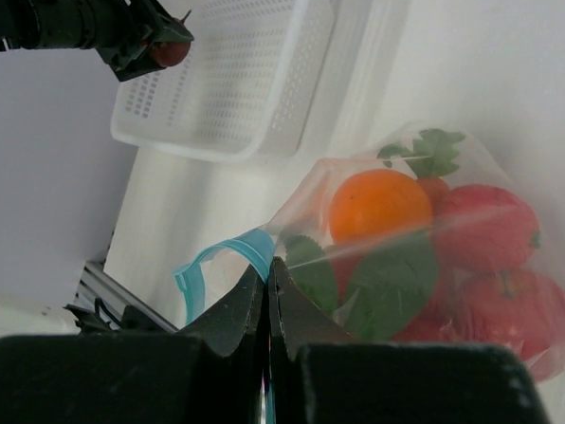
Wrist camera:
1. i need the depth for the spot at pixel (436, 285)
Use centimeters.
About 22.9 cm.
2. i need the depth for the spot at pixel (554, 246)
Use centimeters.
About 29.2 cm.
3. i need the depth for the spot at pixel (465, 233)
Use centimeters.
About 23.7 cm.
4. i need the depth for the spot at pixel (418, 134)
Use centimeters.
About 37.0 cm.
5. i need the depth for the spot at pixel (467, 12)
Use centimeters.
About 37.0 cm.
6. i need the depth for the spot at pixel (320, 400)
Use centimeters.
About 3.1 cm.
